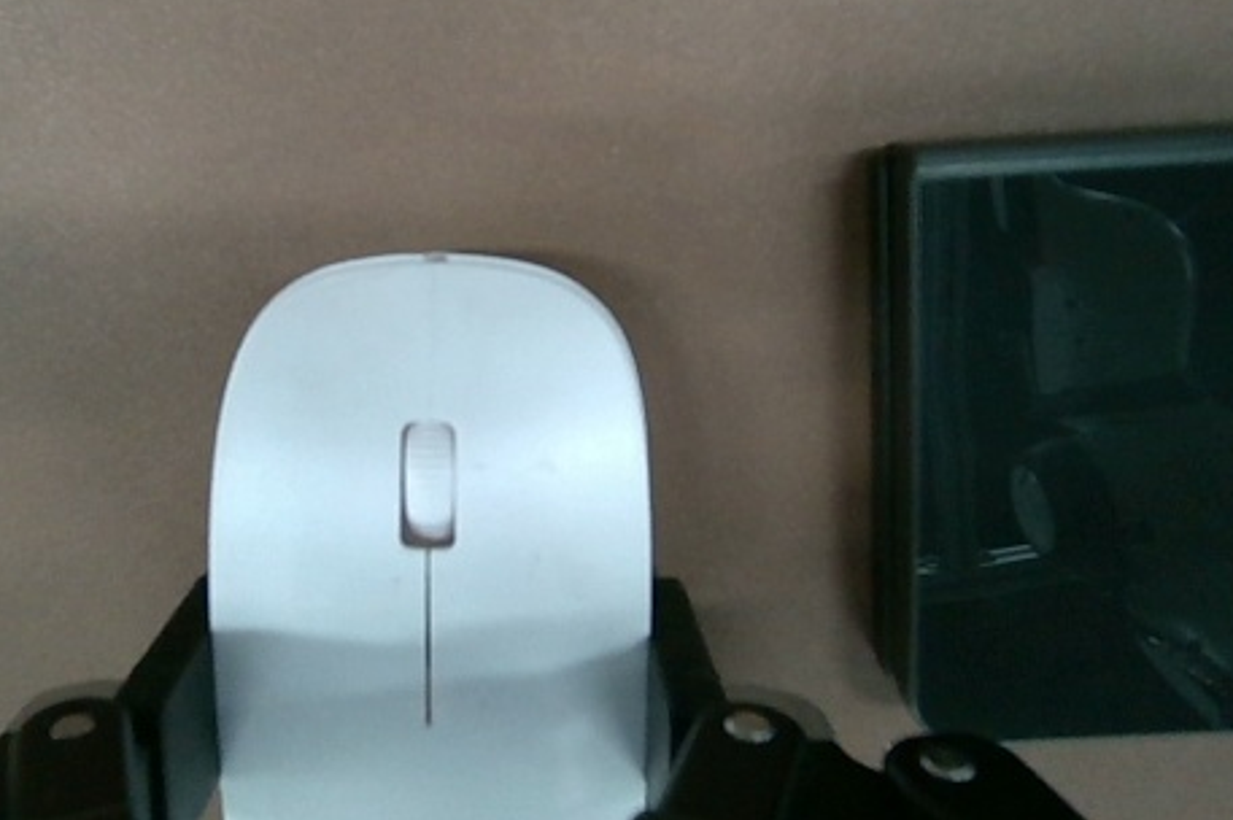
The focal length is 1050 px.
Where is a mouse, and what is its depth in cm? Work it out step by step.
Pixel: (433, 492)
Opposite edges: (209, 582), (648, 582)
Size in the image = 648 - 209 = 439 px
True size ≈ 5.6 cm
Distance = focal length × true size / size in the image = 1050 × 5.6 / 439 = 13.4 cm
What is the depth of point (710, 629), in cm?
15.6
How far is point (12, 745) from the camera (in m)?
0.111
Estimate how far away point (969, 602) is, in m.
0.142
